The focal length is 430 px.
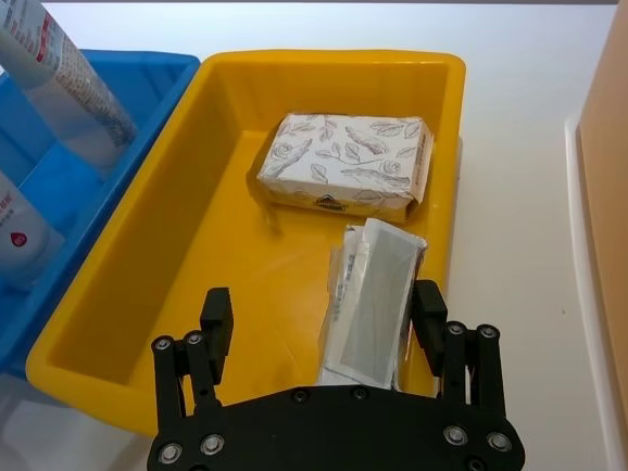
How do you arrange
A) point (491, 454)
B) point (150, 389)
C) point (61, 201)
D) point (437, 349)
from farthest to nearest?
point (61, 201)
point (150, 389)
point (437, 349)
point (491, 454)

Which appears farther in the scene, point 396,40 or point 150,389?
point 396,40

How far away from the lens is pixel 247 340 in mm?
259

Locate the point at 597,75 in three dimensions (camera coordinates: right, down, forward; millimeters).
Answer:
(173, -98, 262)

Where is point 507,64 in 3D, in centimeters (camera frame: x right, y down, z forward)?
(15.9, -14.1, 35.2)

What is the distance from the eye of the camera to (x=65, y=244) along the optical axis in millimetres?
231

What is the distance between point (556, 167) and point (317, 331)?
0.197 meters

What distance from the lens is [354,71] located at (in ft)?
0.921

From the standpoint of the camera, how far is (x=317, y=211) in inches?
11.70

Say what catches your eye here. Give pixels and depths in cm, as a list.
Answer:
- silvery-white wrapped bar [373, 304]: 15.1 cm

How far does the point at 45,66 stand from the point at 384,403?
26.0 centimetres

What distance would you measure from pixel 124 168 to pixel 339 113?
5.96 inches

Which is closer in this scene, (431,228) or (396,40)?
(431,228)

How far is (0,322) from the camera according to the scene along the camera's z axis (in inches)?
11.42

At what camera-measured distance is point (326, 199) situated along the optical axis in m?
0.275

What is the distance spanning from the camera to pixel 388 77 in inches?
10.93

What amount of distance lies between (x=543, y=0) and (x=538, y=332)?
0.326 meters

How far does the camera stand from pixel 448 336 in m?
0.151
